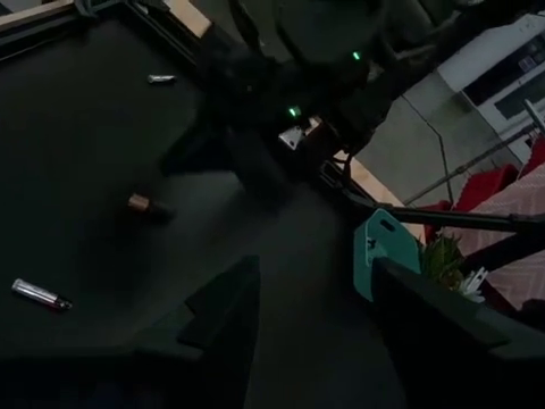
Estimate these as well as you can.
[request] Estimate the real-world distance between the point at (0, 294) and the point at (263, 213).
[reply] approx. 31.2 centimetres
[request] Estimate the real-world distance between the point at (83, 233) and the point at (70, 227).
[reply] approx. 1.2 centimetres
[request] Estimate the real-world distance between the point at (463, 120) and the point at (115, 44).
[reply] approx. 532.3 centimetres
